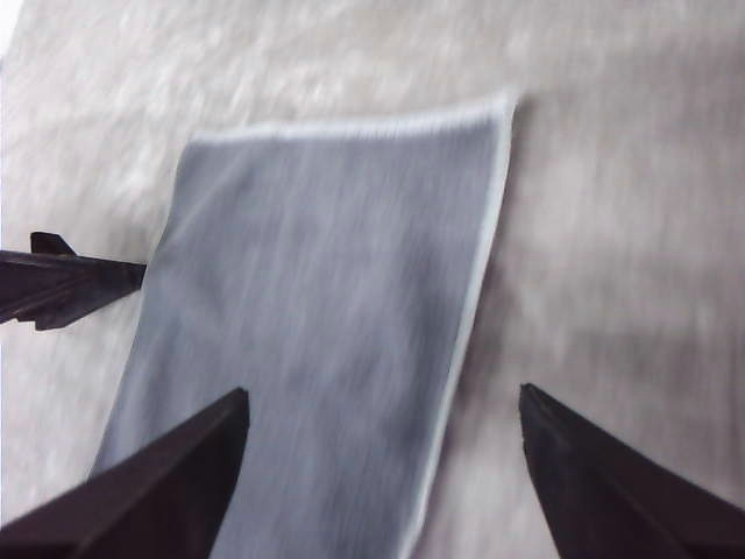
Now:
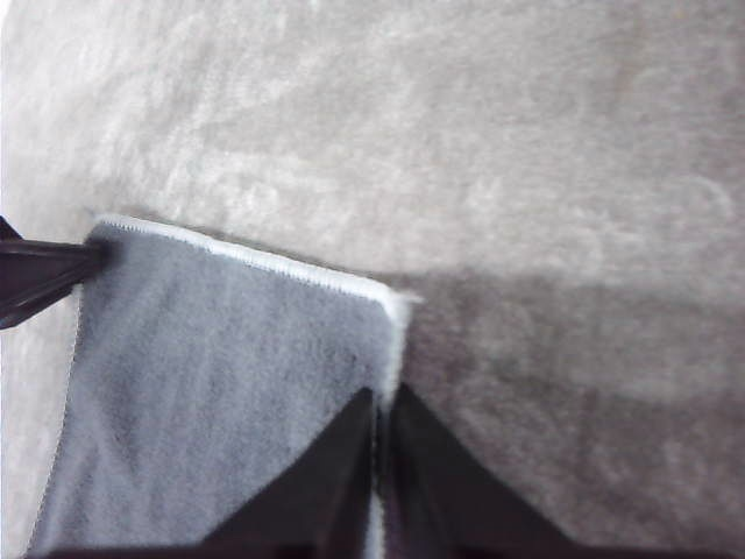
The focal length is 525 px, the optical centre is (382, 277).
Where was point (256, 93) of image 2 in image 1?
[317, 14]
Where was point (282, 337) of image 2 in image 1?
[357, 179]
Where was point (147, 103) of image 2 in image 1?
[203, 45]
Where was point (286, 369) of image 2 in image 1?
[363, 200]
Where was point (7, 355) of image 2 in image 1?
hidden
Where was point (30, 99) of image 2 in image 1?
[63, 70]
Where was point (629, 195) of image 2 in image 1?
[623, 16]
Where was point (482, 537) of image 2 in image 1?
on the gripper
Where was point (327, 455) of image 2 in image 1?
on the gripper
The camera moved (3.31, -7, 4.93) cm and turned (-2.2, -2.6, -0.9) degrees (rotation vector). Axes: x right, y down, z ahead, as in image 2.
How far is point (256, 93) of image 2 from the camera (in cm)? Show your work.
Same point in image 1: (317, 14)
Lens distortion: small
Corrected for the turn = (317, 14) rotated by (2.2, 2.6, 0.9) degrees = (344, -11)
Parallax in y = -11 − 93 = -104 px
Pixels from centre = -11 − 277 = -288 px
Depth = (focal length × move down − pixels from centre × move ahead) / parallax = (525 × (-7) − (-288) × 4.93) / (-104) = (-3675 − (-1419.84)) / (-104) = -2255.16 / (-104) = 21.7 cm
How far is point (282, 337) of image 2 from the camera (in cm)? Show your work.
Same point in image 1: (357, 179)
Lens distortion: small
Corrected for the turn = (357, 179) rotated by (2.2, 2.6, 0.9) degrees = (382, 158)
Parallax in y = 158 − 337 = -179 px
Pixels from centre = 158 − 277 = -119 px
Depth = (focal length × move down − pixels from centre × move ahead) / parallax = (525 × (-7) − (-119) × 4.93) / (-179) = (-3675 − (-586.67)) / (-179) = -3088.33 / (-179) = 17.3 cm
